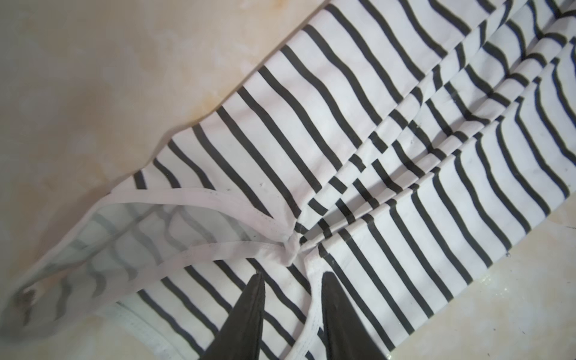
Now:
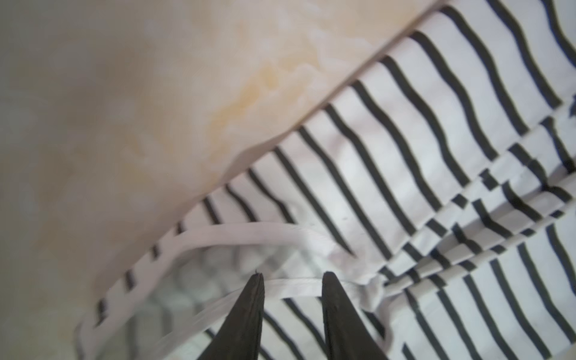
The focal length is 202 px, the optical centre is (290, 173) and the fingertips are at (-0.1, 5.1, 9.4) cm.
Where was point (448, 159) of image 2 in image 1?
[343, 124]
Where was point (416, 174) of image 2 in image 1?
[318, 138]
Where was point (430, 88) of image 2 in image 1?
[320, 67]
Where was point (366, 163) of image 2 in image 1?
[274, 132]
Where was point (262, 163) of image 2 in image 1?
[181, 136]
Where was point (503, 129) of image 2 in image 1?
[384, 98]
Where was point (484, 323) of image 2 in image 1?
[396, 272]
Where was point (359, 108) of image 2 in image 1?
[265, 87]
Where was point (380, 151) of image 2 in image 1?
[285, 121]
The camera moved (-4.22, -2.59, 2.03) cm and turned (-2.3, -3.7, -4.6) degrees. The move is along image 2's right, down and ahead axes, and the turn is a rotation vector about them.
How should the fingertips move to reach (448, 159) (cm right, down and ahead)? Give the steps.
Same point in image 1: (343, 124)
Lens distortion: small
Corrected for the turn = (343, 124) rotated by (2.3, 3.7, 4.6) degrees = (362, 119)
Disparity in x = 362 − 448 = -86 px
Pixels from centre = 362 − 290 = 72 px
Depth = (focal length × move right − pixels from centre × move ahead) / disparity = (202 × (-4.22) − 72 × 2.03) / (-86) = (-852.44 − 146.16) / (-86) = -998.6 / (-86) = 11.6 cm
Right of the camera = (x − centre x) × depth / focal length = (448 − 290) × 11.6 / 202 = 9.1 cm
Down from the camera = (y − centre y) × depth / focal length = (159 − 173) × 11.6 / 202 = -0.8 cm
From the fingertips = (right, down, depth) − fingertips = (9.1, -0.8, 11.6) − (-0.1, 5.1, 9.4) = (9.2, -5.9, 2.2) cm
Would closing now pinch that exact spot? no
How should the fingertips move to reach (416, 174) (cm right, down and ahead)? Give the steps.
Same point in image 1: (318, 138)
Lens distortion: small
Corrected for the turn = (318, 138) rotated by (2.3, 3.7, 4.6) degrees = (335, 132)
Disparity in x = 335 − 416 = -81 px
Pixels from centre = 335 − 290 = 45 px
Depth = (focal length × move right − pixels from centre × move ahead) / disparity = (202 × (-4.22) − 45 × 2.03) / (-81) = (-852.44 − 91.35) / (-81) = -943.79 / (-81) = 11.7 cm
Right of the camera = (x − centre x) × depth / focal length = (416 − 290) × 11.7 / 202 = 7.3 cm
Down from the camera = (y − centre y) × depth / focal length = (174 − 173) × 11.7 / 202 = 0.1 cm
From the fingertips = (right, down, depth) − fingertips = (7.3, 0.1, 11.7) − (-0.1, 5.1, 9.4) = (7.4, -5.0, 2.3) cm
Would closing now pinch that exact spot? no
